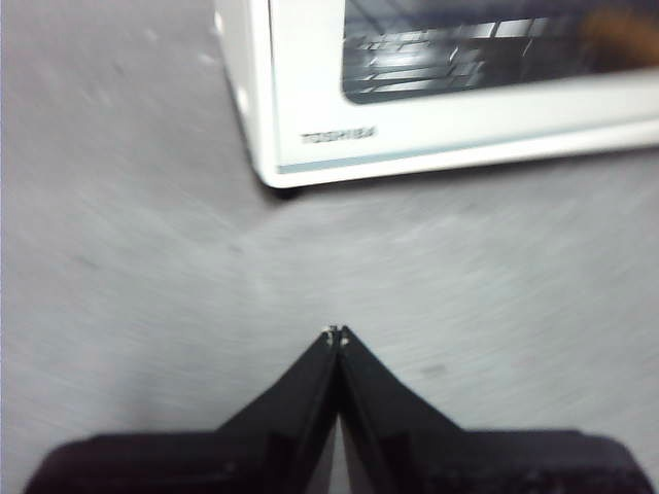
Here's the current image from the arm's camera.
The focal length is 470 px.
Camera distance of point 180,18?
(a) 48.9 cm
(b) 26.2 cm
a
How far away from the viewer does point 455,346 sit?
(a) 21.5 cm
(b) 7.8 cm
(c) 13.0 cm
a
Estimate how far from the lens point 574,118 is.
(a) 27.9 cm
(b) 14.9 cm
a
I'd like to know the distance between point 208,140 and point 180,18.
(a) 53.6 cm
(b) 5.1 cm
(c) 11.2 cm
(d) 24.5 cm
d
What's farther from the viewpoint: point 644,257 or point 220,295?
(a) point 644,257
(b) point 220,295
a
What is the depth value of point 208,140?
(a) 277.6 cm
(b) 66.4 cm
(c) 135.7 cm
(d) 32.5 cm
d
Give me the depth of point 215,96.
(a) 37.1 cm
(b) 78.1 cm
a
